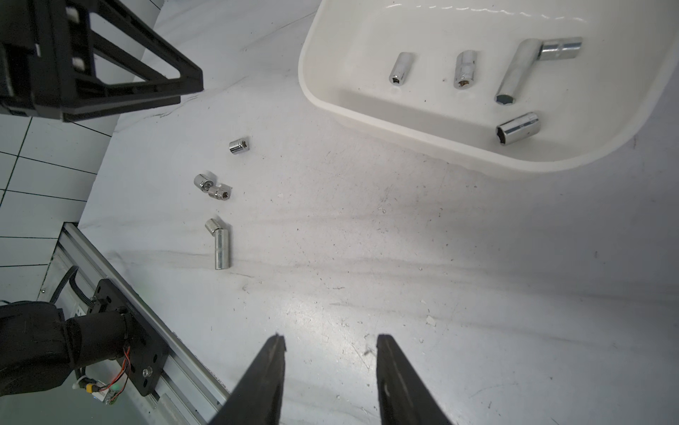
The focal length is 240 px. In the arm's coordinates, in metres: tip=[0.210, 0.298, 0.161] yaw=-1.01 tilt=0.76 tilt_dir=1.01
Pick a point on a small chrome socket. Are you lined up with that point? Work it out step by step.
Small chrome socket: at (406, 58)
Going straight down, the gripper lands at: (391, 301)
Error right in the image ~ 0.027 m
Error up in the image ~ 0.235 m
Image right, in the arm's axes = (cos(yaw), sin(yaw)) = (cos(-1.01), sin(-1.01)) = (0.532, -0.847)
Image up, in the arm's axes = (-sin(yaw), cos(yaw)) = (0.847, 0.532)
Move = error right * image right + error up * image up = 0.027 * (0.532, -0.847) + 0.235 * (0.847, 0.532) = (0.213, 0.102) m
Goal = tip + move = (0.210, 0.298) + (0.213, 0.102) = (0.423, 0.400) m
Distance to move = sqrt(0.213**2 + 0.102**2) = 0.236 m
Lined up (within 0.02 m)? 0.236 >= 0.02, so no
